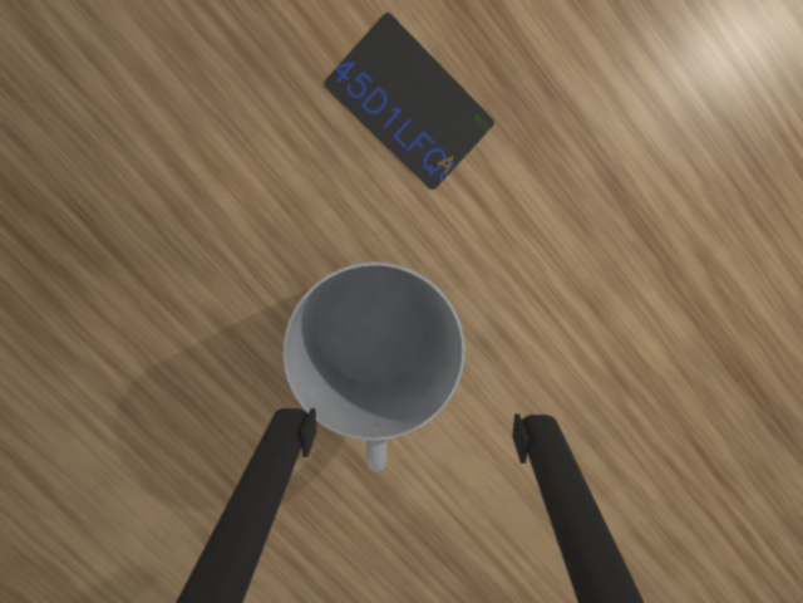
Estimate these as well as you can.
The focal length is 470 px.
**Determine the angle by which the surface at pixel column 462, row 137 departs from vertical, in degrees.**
90

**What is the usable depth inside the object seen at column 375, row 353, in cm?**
7

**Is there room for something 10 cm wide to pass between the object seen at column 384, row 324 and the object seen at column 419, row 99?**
No

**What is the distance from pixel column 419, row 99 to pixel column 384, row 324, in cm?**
13

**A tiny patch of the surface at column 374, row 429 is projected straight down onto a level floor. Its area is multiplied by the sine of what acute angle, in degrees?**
1

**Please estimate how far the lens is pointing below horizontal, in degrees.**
82

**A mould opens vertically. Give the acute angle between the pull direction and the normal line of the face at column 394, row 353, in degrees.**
0

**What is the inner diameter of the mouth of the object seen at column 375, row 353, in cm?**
8

